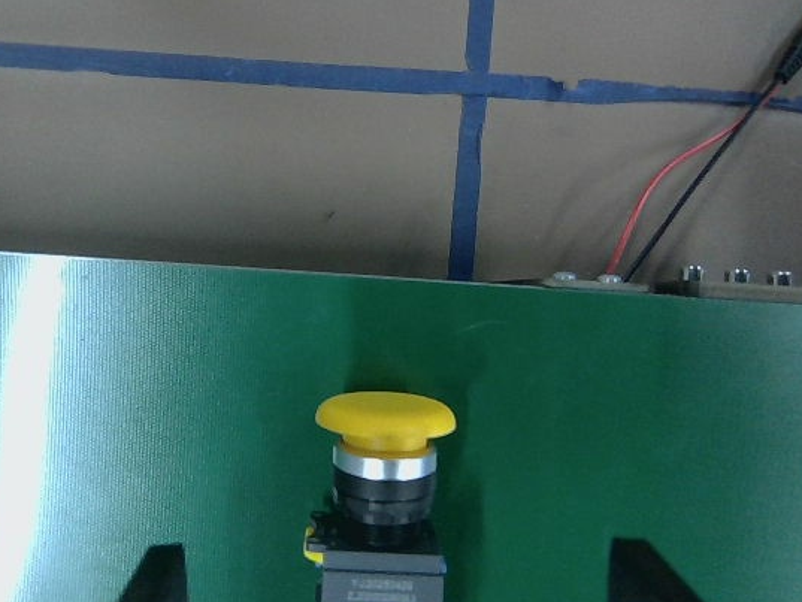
the yellow button at pixel (380,423) from gripper fingertips = 43 mm
